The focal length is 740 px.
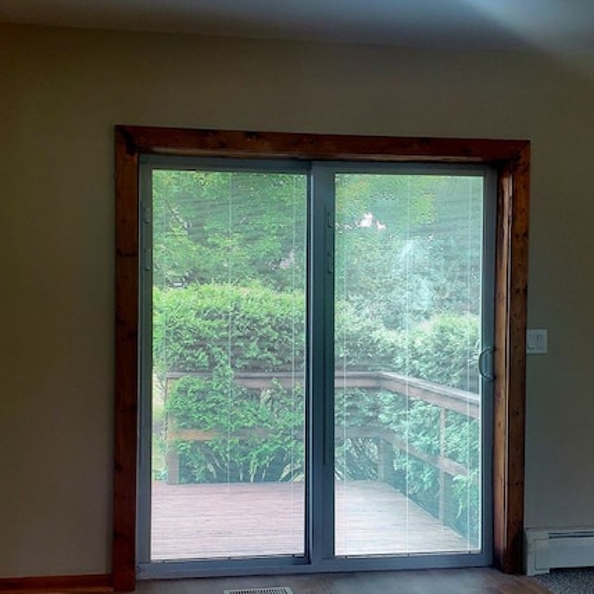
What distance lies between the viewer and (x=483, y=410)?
3718 mm

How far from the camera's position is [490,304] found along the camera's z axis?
3.72 metres

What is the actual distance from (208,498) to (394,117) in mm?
2003

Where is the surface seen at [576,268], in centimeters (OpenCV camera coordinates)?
(137, -14, 367)

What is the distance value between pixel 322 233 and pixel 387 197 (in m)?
0.37

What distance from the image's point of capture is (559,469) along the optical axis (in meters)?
3.65

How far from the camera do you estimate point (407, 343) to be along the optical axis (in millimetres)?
3651

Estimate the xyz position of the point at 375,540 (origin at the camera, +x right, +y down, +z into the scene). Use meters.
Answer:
(0.38, 1.19, 3.61)

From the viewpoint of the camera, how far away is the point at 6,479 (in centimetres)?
323

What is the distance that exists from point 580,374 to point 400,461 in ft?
3.23

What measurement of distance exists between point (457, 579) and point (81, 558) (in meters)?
1.74

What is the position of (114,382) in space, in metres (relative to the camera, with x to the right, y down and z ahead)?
(-0.82, 0.38, 3.30)

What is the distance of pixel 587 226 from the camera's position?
12.1 feet

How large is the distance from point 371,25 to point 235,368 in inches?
65.5

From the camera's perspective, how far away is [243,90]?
3.43m

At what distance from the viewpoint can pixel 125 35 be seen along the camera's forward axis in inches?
132

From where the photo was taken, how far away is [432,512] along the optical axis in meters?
3.66

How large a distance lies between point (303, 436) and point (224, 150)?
4.59ft
